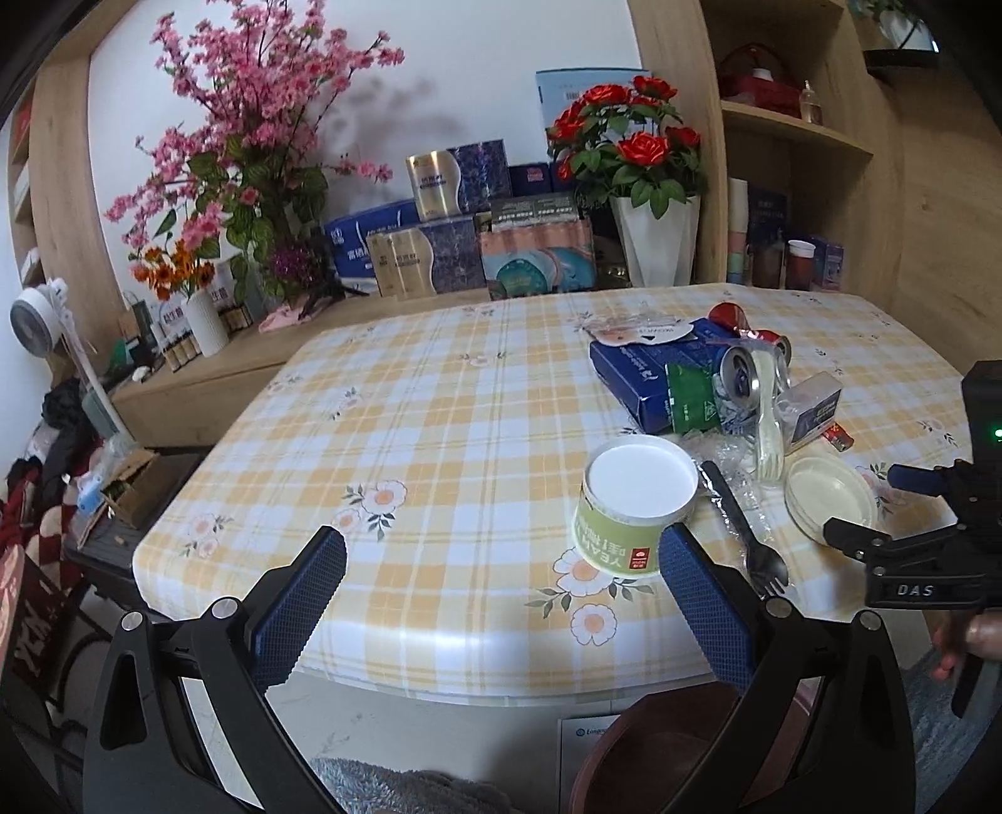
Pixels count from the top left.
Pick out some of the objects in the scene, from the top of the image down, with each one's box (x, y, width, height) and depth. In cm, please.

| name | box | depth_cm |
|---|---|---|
| red artificial flower | [581, 84, 50, 21] | 41.3 |
| red artificial flower | [550, 120, 34, 22] | 50.5 |
| red artificial flower | [666, 127, 35, 22] | 48.3 |
| red artificial flower | [617, 132, 52, 35] | 43.7 |
| white flower vase | [612, 197, 88, 90] | 60.1 |
| blue cardboard box | [324, 199, 96, 94] | 85.9 |
| white flower vase | [182, 289, 47, 68] | 87.3 |
| blue cardboard box | [589, 319, 159, 115] | 31.9 |
| green snack packet | [666, 364, 54, 71] | 27.3 |
| black plastic fork | [702, 460, 87, 138] | 17.9 |

